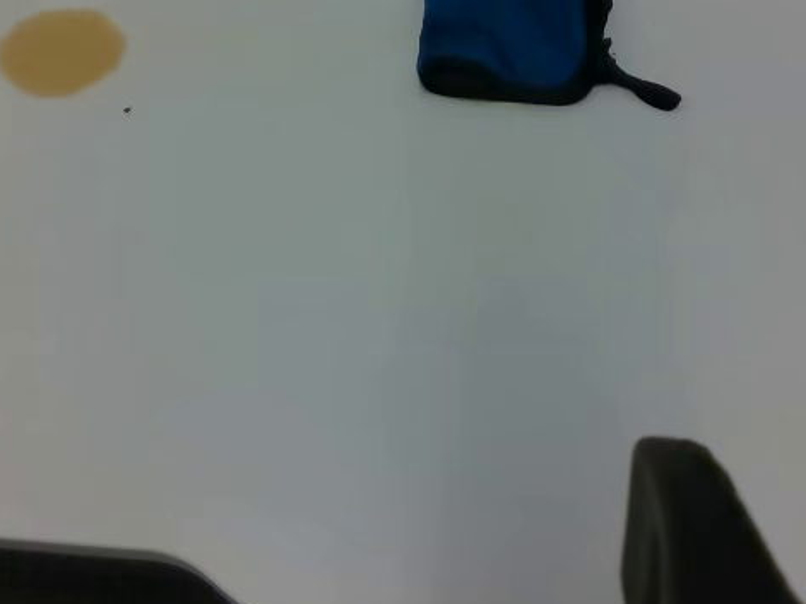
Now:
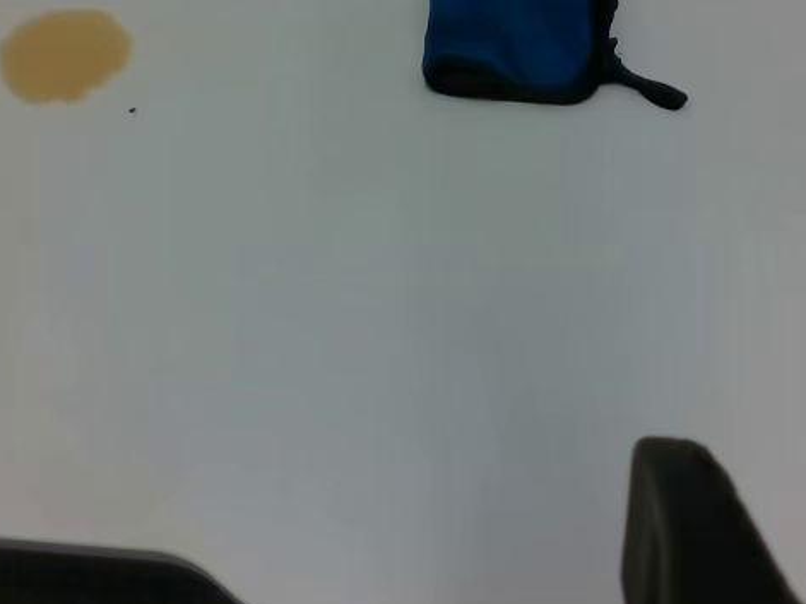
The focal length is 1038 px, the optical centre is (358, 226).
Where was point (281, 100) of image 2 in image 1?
[276, 100]
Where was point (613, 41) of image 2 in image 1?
[607, 42]
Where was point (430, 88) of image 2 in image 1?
[424, 88]
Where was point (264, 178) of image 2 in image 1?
[259, 178]
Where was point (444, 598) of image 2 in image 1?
[438, 597]
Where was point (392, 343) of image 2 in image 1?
[387, 342]
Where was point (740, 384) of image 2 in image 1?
[733, 383]
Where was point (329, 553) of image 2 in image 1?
[323, 552]
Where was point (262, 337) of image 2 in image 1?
[257, 337]
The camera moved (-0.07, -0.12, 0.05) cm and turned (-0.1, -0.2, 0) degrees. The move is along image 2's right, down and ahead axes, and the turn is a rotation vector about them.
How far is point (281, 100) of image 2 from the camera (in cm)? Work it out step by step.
In image 1: (276, 100)
Lens distortion: small
Without the rotation = (276, 100) rotated by (0.1, 0.2, 0) degrees = (280, 98)
Parallax in y = 98 - 100 = -2 px, too small to triangulate
Depth ≈ 60.2 cm
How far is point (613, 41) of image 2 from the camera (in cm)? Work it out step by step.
In image 1: (607, 42)
Lens distortion: small
Without the rotation = (607, 42) rotated by (0.1, 0.2, 0) degrees = (611, 40)
Parallax in x = 611 - 613 = -2 px, too small to triangulate
Depth ≈ 61.4 cm
